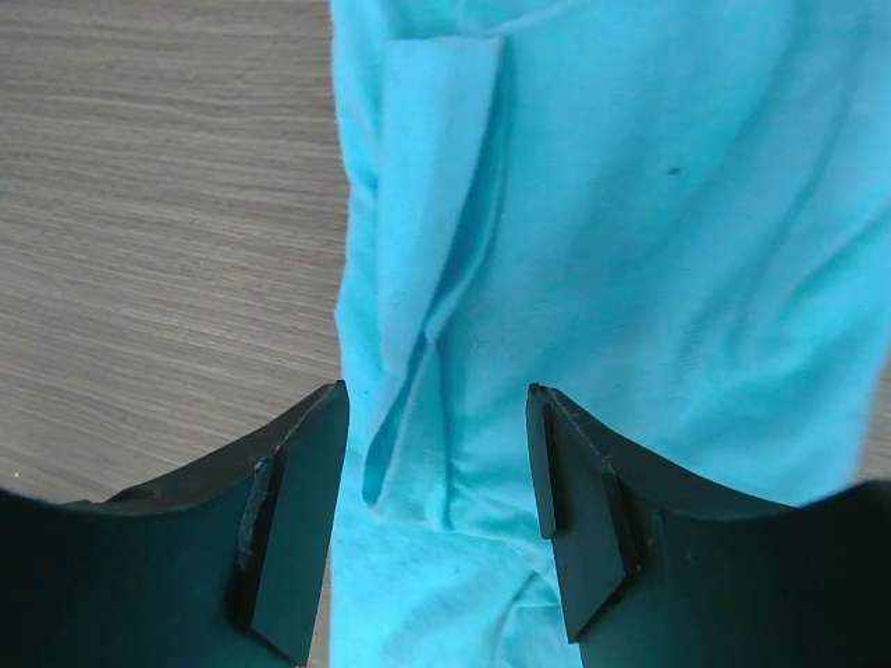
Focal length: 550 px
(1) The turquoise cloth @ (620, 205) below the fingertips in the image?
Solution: No.
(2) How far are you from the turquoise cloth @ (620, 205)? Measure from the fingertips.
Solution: 7.7 centimeters.
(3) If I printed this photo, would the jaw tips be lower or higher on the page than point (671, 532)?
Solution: Higher.
